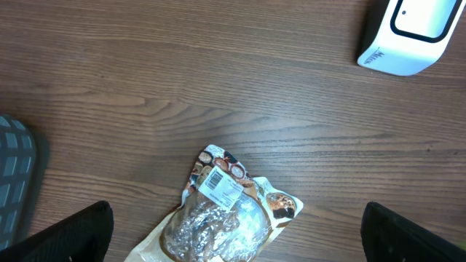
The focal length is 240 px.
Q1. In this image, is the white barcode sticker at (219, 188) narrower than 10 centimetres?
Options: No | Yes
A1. Yes

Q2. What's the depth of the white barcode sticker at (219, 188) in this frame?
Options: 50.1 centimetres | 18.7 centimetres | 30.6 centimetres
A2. 30.6 centimetres

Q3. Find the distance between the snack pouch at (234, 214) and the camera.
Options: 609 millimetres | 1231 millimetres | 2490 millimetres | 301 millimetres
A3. 301 millimetres

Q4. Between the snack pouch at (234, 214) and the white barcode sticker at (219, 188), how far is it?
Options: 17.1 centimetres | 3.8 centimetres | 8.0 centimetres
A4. 3.8 centimetres

